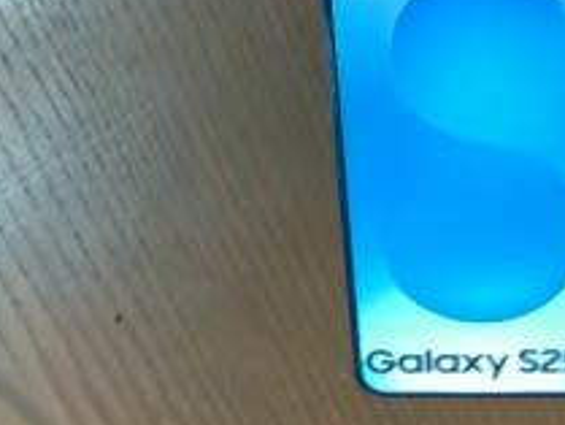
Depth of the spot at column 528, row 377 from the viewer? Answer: 0.259 m
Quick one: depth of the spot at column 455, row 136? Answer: 0.224 m
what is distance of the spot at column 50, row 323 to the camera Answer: 0.282 m
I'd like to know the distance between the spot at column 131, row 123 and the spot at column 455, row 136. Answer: 0.089 m
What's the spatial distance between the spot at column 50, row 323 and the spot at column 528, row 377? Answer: 0.148 m
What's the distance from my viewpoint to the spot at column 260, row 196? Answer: 0.250 m
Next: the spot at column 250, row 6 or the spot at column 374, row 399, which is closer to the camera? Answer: the spot at column 250, row 6
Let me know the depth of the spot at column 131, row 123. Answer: 0.244 m
